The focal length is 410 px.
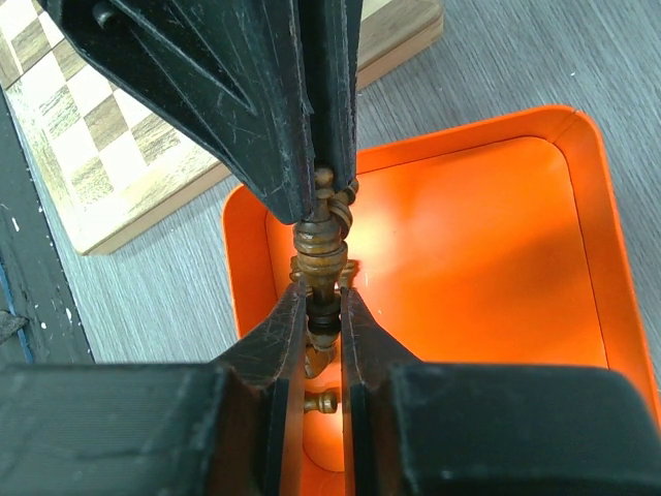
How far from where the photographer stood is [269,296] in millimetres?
254

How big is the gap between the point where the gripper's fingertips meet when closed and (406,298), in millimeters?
106

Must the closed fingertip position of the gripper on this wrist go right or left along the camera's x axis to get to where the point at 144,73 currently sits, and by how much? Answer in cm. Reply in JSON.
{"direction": "left", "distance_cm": 4.8}

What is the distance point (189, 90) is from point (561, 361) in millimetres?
225

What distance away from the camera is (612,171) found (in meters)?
0.216

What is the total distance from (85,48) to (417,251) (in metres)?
0.188

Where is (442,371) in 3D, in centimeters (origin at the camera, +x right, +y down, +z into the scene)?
(0.9, 1.1, 3.4)

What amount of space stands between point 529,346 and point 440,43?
0.602 feet

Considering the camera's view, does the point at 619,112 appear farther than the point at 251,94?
Yes

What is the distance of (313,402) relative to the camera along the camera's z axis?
0.804 ft

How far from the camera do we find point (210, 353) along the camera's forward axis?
28.4cm

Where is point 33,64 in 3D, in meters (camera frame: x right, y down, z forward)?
(-0.220, -0.135, 0.295)

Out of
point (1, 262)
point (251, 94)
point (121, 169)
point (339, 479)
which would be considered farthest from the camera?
point (1, 262)

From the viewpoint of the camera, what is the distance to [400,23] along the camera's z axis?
0.222m

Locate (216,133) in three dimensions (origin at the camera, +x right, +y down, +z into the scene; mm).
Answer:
(-33, -32, 114)

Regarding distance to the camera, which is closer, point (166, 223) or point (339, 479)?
point (339, 479)

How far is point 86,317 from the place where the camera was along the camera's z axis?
1.031 ft

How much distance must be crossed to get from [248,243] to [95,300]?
0.159 m

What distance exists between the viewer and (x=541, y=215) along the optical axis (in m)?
0.223

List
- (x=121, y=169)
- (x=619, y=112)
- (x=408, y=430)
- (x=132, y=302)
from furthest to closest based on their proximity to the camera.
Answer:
(x=132, y=302) > (x=121, y=169) > (x=619, y=112) > (x=408, y=430)

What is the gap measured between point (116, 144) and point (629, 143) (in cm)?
31.3

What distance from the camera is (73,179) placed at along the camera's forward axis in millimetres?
286

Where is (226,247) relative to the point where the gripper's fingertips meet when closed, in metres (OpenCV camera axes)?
(-0.053, -0.018, 0.064)

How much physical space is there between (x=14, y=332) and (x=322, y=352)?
31.1 centimetres

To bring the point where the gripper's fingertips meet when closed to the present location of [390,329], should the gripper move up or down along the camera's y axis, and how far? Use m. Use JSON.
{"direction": "down", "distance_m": 0.032}

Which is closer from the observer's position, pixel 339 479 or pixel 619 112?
pixel 619 112

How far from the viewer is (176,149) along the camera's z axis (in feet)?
0.860
